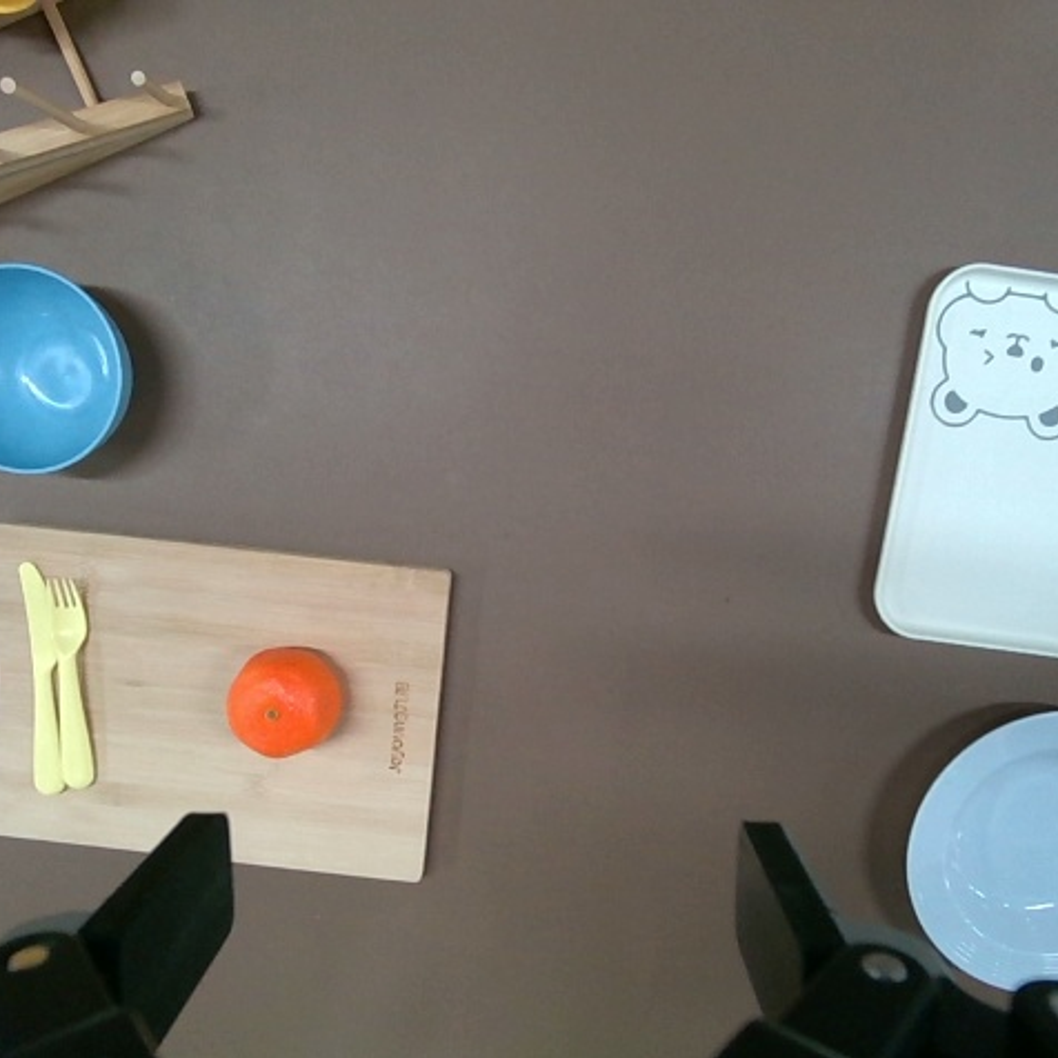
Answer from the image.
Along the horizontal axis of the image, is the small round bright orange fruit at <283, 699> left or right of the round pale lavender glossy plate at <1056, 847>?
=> left
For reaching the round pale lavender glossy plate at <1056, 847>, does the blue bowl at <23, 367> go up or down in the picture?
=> down
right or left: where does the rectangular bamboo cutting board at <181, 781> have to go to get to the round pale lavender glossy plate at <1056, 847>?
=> right
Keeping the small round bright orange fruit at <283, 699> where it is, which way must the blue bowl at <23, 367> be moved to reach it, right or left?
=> right
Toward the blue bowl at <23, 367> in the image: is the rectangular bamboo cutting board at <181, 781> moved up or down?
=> up
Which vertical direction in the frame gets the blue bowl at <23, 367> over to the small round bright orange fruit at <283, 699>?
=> down
